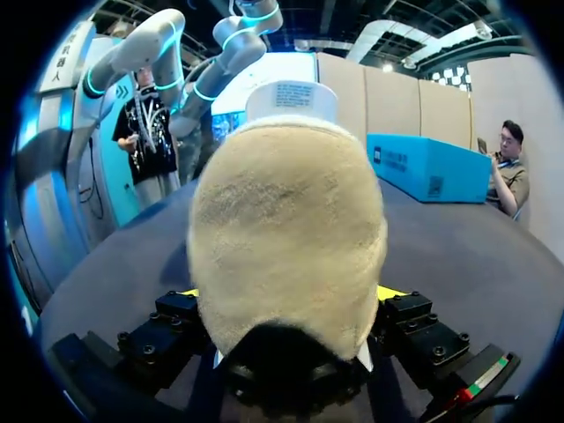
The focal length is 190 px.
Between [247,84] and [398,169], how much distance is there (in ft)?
5.597

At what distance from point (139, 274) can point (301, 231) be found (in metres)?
0.219

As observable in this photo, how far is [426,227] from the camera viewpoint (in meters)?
0.237

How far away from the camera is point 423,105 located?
5.440 feet

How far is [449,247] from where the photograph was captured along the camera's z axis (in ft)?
0.607

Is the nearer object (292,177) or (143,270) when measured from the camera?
(292,177)

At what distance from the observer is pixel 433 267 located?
0.158 m

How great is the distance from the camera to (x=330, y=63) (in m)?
1.469

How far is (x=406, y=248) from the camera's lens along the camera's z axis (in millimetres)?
195

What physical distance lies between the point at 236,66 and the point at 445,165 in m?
0.568

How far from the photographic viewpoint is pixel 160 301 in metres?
0.062

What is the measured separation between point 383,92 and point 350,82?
46.9 cm

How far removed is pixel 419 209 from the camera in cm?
30.5

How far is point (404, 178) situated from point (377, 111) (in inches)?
77.85

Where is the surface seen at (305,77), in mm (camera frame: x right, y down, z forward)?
(103, -1363, 1437)

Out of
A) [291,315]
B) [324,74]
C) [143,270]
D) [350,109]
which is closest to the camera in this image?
[291,315]

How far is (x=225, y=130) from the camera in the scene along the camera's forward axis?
74.50 inches

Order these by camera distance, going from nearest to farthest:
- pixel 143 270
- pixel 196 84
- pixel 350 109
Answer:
pixel 143 270 < pixel 196 84 < pixel 350 109

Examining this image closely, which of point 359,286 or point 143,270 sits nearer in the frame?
point 359,286

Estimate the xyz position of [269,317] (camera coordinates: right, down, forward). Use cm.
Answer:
(-0.8, 3.1, 5.1)

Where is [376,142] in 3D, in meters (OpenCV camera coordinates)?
(0.269, -0.244, 0.532)

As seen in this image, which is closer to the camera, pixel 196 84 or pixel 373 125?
pixel 196 84

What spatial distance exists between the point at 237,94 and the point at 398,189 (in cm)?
174.0
